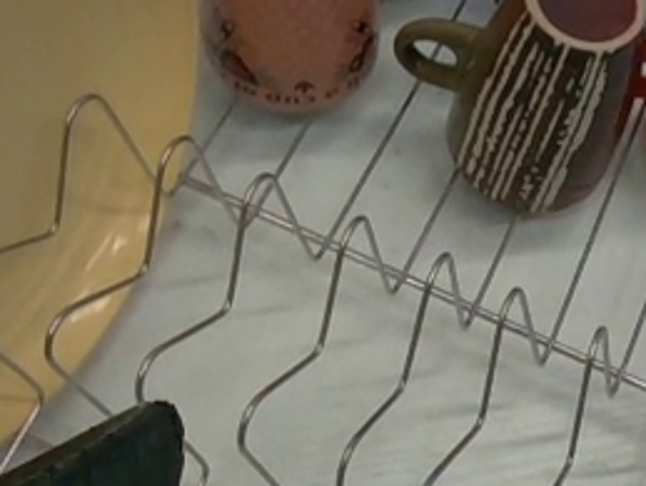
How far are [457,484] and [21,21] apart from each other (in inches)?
8.23

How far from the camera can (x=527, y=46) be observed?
314 mm

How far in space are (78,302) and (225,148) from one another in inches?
3.72

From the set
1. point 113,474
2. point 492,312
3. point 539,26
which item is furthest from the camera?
point 492,312

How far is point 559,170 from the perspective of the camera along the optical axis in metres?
0.351

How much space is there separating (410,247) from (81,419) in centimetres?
13.9

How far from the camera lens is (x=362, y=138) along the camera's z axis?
0.416 meters

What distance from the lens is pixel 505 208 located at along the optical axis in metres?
0.402

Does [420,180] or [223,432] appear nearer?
[223,432]

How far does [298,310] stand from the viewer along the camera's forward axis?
383 mm

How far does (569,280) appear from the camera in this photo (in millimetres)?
389

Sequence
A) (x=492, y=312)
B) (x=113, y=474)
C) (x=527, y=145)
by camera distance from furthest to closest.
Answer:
(x=492, y=312) → (x=527, y=145) → (x=113, y=474)

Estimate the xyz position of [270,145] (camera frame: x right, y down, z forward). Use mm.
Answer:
(-20, -39, 413)

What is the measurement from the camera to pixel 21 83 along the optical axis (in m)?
0.310

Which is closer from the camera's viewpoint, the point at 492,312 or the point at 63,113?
the point at 63,113

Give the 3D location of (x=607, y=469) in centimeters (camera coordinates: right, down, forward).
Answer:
(10.8, 8.7, 35.7)

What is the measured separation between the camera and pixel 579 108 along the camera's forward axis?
321mm

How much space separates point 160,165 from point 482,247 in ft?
0.426

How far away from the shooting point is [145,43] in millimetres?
338

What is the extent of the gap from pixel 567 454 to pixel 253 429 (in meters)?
0.118

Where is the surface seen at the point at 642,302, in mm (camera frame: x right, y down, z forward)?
(131, 24, 385)

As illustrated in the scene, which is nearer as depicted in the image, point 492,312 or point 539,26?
point 539,26

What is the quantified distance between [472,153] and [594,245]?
0.073 m
